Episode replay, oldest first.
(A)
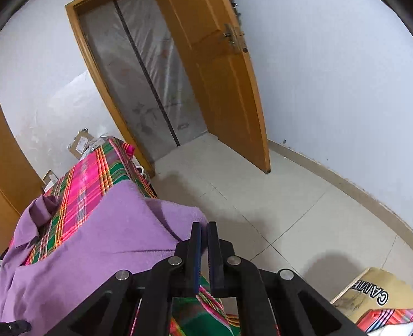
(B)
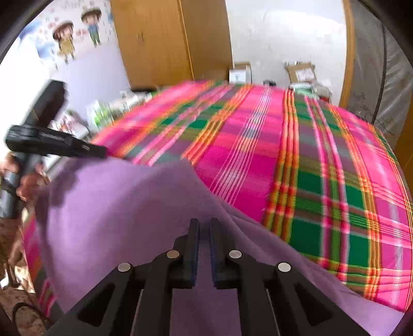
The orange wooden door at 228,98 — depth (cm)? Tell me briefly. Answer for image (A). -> It's about 114.7 centimeters away.
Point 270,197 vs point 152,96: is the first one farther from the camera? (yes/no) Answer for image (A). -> No
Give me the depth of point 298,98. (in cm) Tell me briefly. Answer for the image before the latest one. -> Close to 87.2 centimeters.
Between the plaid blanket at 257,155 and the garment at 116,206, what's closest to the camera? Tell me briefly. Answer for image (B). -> The garment is the nearer one.
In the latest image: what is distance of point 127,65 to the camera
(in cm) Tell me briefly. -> Estimated at 103.2 centimeters.
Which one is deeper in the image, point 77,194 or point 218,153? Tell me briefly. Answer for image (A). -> I'd go with point 218,153.
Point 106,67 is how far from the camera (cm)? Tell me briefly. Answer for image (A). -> Somewhere near 121.7 centimeters.
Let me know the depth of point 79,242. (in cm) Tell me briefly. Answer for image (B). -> Somewhere near 13.1 centimeters.
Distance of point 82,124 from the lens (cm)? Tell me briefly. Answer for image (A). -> The depth is 112.7 centimeters.
